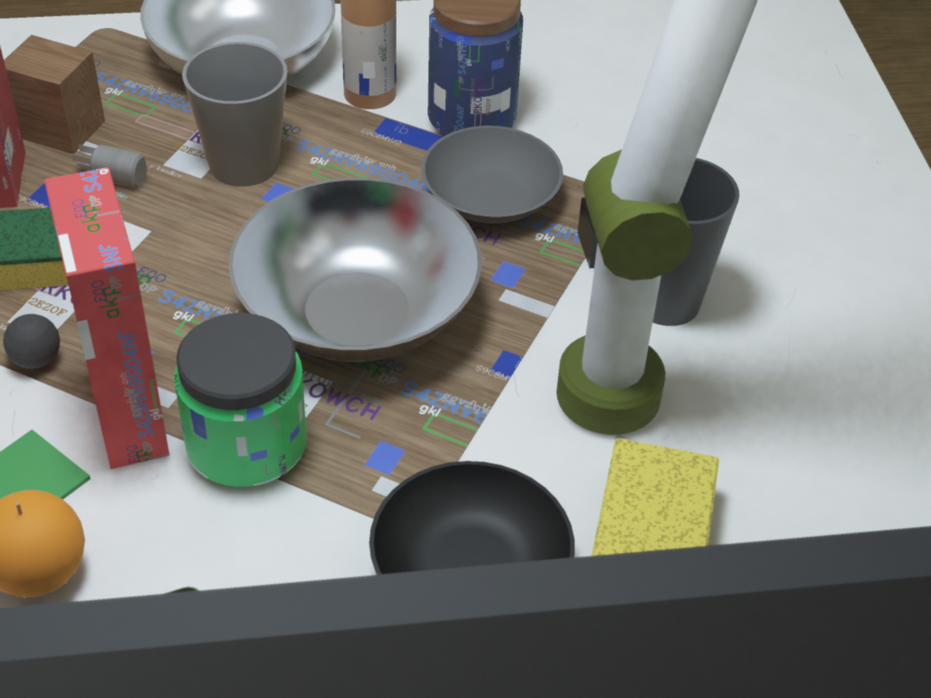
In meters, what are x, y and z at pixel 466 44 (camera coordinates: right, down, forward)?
(0.001, -0.248, 1.189)

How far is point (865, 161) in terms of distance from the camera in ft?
4.164

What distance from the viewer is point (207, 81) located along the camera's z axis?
1.202 m

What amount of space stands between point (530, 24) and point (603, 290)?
0.508 m

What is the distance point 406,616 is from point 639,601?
76 mm

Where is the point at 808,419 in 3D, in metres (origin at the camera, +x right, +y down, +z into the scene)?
(0.249, 0.052, 1.061)

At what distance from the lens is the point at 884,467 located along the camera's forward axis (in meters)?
1.032

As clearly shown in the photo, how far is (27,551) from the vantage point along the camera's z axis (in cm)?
89.4

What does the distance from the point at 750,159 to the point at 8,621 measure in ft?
3.040

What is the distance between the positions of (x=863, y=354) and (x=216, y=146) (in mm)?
537

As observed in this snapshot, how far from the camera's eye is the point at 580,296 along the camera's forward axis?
1.142m

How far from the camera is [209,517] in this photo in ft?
3.225

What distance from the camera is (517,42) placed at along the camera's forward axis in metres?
1.211

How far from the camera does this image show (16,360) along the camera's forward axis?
1.049 m

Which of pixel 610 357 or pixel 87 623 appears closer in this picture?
pixel 87 623

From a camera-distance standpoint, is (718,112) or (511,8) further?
(718,112)

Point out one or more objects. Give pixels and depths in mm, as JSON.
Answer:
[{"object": "charger", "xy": [119, 162], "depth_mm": 1192}, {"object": "bowl", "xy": [492, 173], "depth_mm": 1234}]

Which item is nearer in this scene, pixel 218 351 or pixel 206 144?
pixel 218 351
